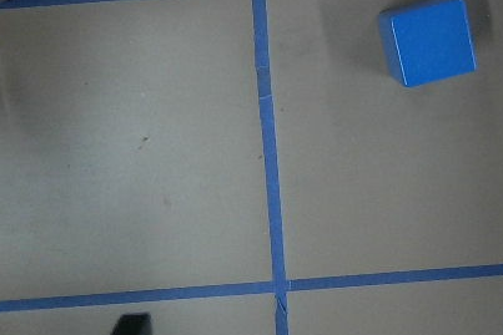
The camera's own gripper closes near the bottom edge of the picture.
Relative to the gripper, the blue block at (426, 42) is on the right.
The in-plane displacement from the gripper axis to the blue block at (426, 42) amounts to 8.1 cm right and 8.0 cm up.
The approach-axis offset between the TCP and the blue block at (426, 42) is 22.7 cm.
